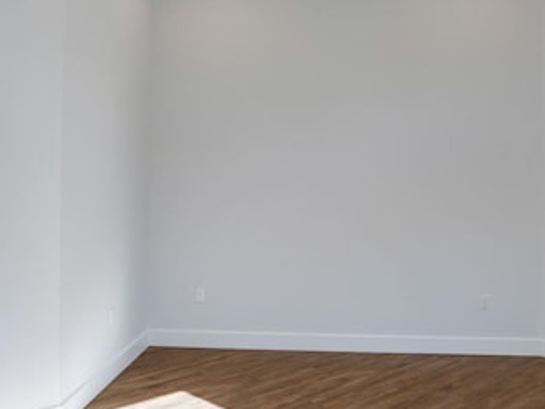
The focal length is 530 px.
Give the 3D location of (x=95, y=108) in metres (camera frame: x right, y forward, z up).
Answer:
(-1.15, 3.49, 0.63)

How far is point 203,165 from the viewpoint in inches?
183

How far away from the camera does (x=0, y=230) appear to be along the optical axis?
9.33 feet

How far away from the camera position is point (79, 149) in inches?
129

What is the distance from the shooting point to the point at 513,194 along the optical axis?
169 inches

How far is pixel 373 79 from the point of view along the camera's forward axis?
4.45 metres

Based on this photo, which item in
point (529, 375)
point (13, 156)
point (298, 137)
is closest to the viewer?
point (13, 156)

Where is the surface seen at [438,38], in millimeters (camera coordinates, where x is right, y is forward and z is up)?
(1407, 4364, 1403)

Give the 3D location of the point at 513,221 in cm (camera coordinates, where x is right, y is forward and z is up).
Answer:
(201, 431, -14)

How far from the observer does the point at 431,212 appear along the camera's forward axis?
4.39 m

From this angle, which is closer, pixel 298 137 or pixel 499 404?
pixel 499 404

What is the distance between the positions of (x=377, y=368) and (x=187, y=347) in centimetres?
164

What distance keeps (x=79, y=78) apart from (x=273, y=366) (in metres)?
2.49

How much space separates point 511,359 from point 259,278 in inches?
85.3

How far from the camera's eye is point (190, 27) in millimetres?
4650

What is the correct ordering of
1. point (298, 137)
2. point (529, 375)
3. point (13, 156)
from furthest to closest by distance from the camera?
point (298, 137) → point (529, 375) → point (13, 156)

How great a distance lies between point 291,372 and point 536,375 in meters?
1.80

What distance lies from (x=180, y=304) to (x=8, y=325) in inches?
75.7

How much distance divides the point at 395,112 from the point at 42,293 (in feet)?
9.90

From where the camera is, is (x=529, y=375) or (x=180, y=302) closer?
(x=529, y=375)

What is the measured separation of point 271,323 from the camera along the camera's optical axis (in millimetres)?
4601

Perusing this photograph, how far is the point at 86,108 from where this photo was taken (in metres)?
3.36
